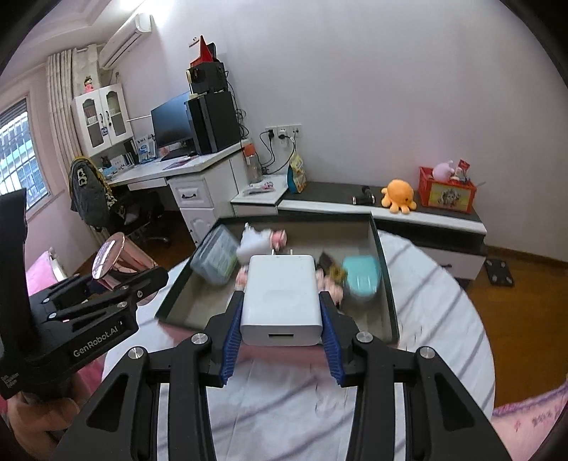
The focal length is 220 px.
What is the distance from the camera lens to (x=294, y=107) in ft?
3.805

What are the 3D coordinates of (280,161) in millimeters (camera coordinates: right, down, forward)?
(1, -554, 1415)

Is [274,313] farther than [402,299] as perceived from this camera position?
No

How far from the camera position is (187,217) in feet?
4.241

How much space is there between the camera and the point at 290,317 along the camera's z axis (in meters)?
0.099

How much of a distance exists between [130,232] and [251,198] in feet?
3.742

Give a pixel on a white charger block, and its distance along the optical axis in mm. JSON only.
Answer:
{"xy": [282, 298], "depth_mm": 109}

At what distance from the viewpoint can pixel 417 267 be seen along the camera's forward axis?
298mm

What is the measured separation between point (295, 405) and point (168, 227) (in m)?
2.296

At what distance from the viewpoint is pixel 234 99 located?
1.240 meters

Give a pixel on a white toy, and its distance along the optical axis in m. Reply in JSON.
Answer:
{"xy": [256, 243], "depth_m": 0.329}

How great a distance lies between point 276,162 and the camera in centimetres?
143.1

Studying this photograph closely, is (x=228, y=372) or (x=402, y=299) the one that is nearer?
(x=228, y=372)

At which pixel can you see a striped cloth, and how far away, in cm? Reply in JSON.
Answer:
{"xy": [444, 319], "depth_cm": 21.7}

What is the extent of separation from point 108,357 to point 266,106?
145.8cm

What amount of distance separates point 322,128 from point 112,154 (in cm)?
217.0

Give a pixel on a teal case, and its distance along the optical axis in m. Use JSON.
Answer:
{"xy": [362, 275], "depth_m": 0.264}

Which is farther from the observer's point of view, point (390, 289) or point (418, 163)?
point (418, 163)

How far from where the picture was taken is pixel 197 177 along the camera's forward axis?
106.8 cm

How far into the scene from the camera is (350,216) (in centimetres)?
35.6

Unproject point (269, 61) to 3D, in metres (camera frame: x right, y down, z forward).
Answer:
(-0.065, -1.119, 1.002)

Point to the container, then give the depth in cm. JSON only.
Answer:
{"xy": [117, 261], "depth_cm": 12.9}

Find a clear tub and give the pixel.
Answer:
(215,261)
